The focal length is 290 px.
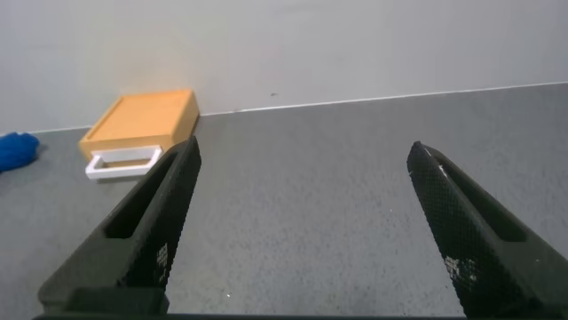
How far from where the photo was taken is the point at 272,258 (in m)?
0.430

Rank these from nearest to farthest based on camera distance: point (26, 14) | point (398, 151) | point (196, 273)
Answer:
point (196, 273)
point (398, 151)
point (26, 14)

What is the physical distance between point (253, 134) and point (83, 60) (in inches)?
17.78

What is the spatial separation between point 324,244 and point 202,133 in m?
0.428

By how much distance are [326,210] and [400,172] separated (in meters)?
0.172

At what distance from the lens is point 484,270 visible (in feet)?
0.252

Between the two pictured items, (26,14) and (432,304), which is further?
(26,14)

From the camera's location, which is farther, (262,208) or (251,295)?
(262,208)

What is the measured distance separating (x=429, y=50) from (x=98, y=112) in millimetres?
874

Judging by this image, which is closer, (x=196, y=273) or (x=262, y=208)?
(x=196, y=273)

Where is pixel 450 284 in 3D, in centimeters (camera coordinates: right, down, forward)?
(22.0, 15.9, 37.4)

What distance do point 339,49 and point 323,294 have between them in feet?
1.820

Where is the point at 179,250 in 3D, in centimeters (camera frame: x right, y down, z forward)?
(-16.2, 13.8, 45.5)

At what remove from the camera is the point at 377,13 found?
65.0 cm

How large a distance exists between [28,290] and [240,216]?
12.98 inches

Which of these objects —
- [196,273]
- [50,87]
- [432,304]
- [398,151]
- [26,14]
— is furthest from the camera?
[50,87]

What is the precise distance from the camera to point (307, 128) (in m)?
0.691

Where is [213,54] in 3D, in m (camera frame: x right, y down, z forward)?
(-0.166, -0.262, 0.695)

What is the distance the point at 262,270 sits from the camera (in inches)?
16.33

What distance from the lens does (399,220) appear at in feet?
1.511

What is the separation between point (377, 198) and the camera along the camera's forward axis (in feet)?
1.641

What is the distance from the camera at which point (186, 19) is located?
647mm

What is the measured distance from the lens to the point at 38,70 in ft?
2.317
